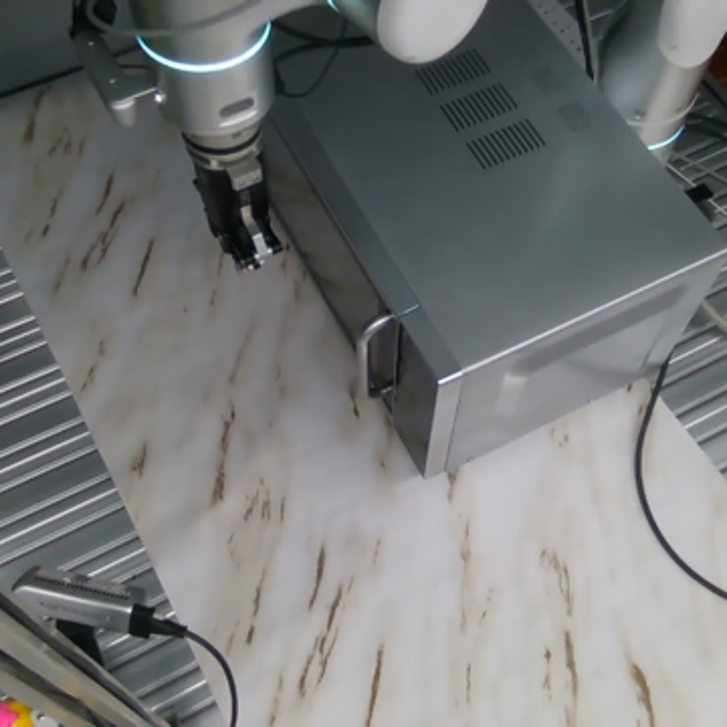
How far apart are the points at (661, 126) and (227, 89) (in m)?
0.552
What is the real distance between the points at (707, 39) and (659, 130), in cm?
13.0
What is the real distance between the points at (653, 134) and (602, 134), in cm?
5.7
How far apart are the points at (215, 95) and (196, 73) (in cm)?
2.2
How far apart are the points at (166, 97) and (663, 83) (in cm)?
54.2
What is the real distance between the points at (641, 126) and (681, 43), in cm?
12.7
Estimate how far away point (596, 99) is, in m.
1.056
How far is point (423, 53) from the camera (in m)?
0.654
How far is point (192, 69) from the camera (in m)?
0.693
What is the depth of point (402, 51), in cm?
64.6
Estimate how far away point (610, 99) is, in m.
1.035
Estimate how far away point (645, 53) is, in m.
0.963
